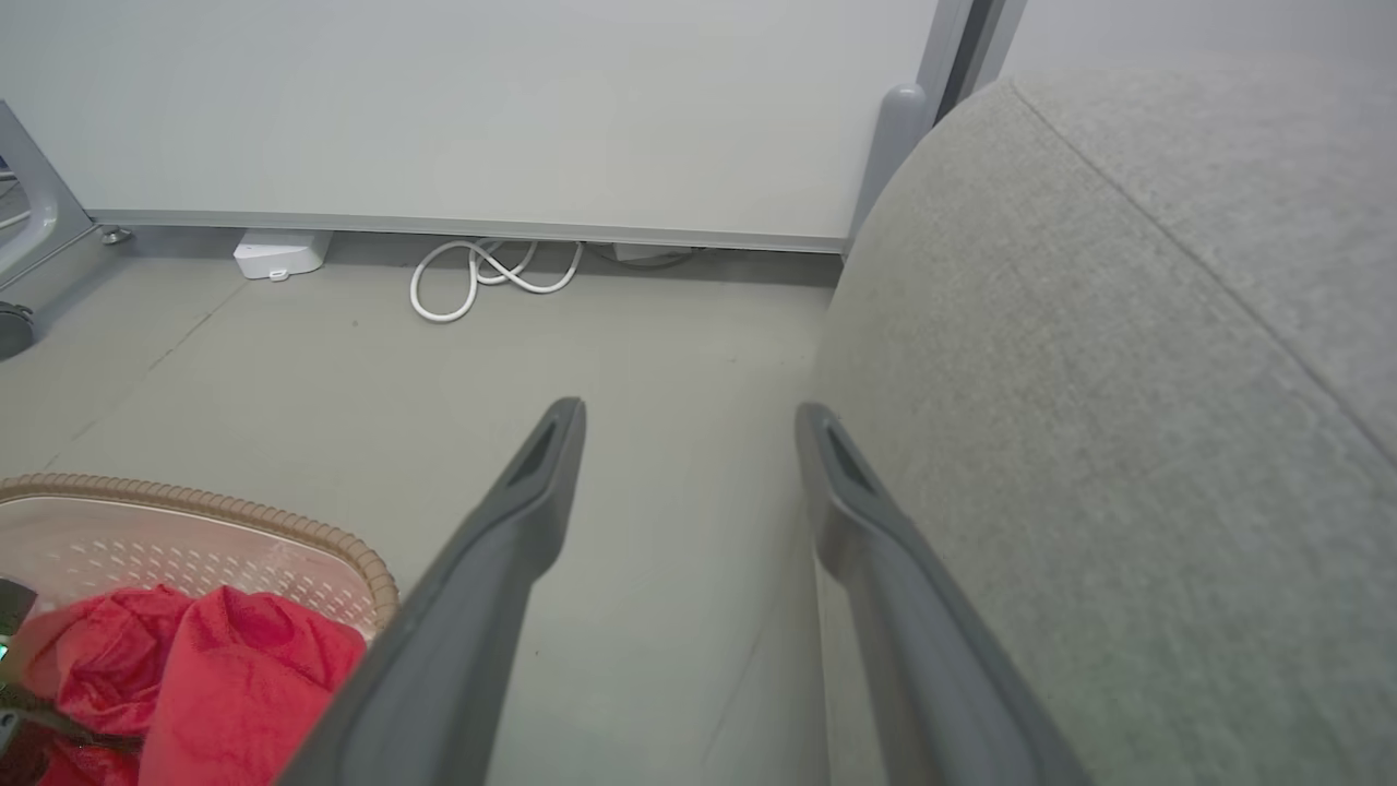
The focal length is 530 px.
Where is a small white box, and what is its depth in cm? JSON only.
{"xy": [282, 252], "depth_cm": 63.8}
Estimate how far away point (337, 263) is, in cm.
67.3
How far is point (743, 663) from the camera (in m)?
0.37
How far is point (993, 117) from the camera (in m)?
0.20
